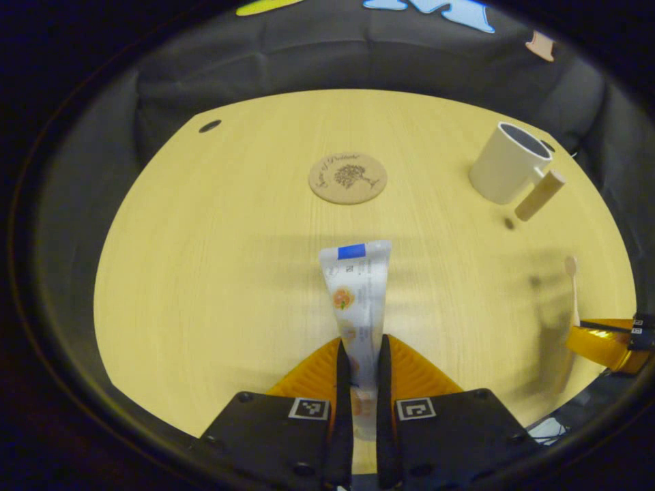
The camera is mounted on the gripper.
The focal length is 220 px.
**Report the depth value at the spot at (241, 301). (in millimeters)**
188 mm.

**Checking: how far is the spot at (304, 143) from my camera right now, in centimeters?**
Around 30.3 cm.

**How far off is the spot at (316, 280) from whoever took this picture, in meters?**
About 0.191 m from the camera.

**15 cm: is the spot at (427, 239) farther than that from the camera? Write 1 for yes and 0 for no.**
1

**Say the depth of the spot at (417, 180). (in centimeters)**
Roughly 24.2 cm.

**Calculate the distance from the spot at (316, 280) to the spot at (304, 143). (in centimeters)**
24.5 cm

